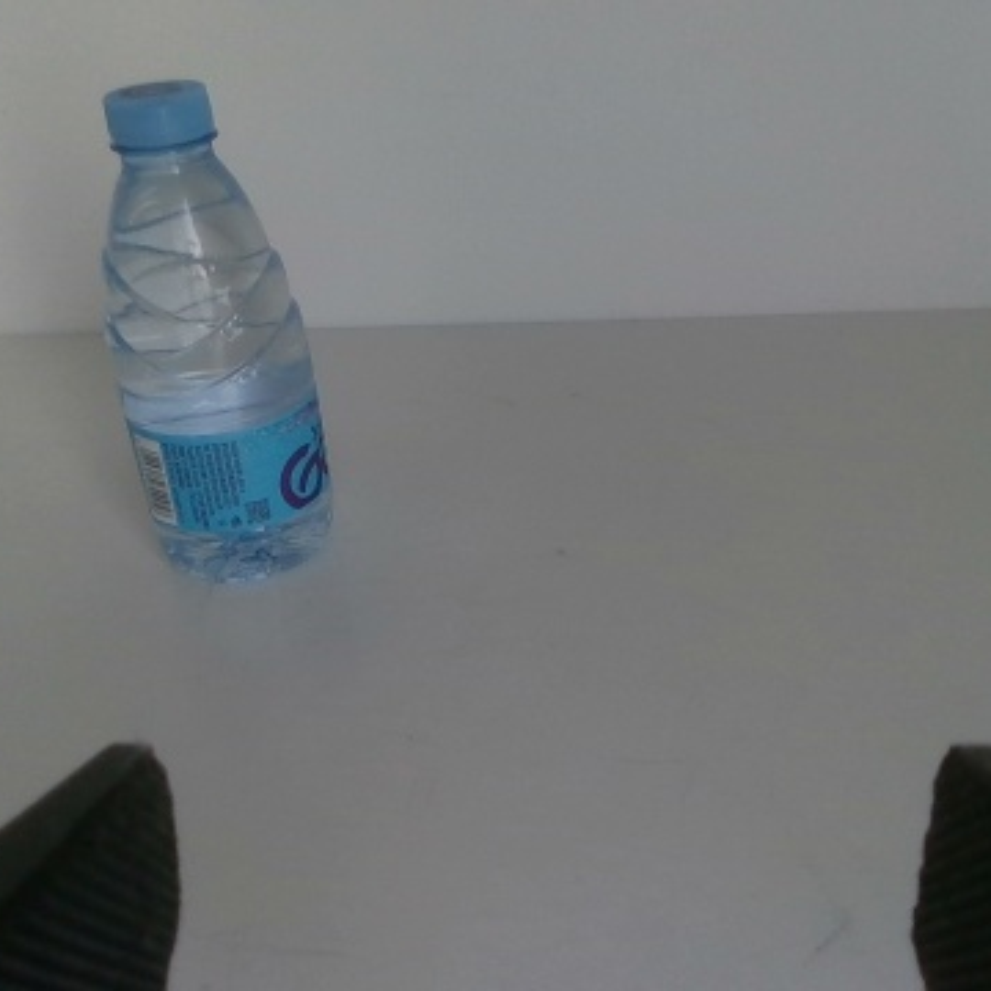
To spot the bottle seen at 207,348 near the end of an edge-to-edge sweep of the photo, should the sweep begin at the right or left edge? Right
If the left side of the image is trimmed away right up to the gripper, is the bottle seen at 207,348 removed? Yes
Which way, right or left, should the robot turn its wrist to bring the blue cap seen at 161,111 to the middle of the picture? Left
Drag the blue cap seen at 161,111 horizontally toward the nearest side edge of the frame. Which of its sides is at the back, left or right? Right
